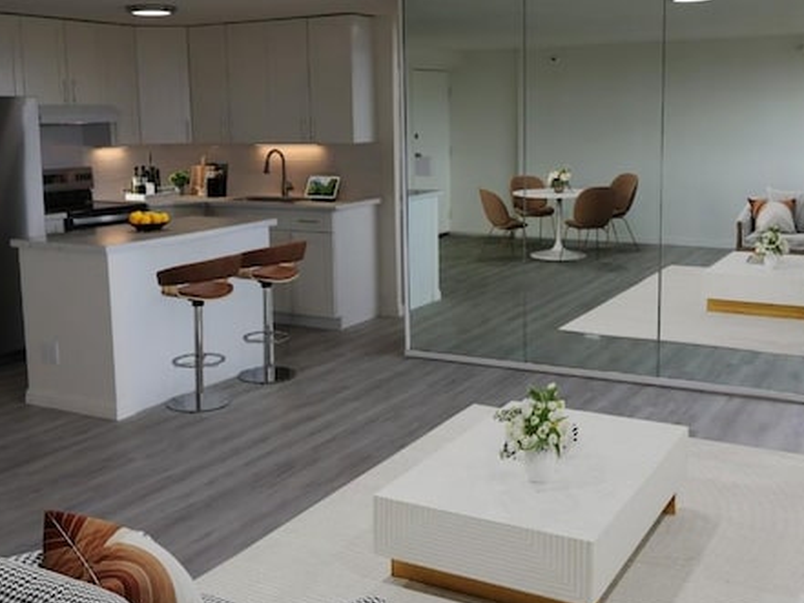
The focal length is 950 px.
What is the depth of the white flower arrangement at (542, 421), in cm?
331.8
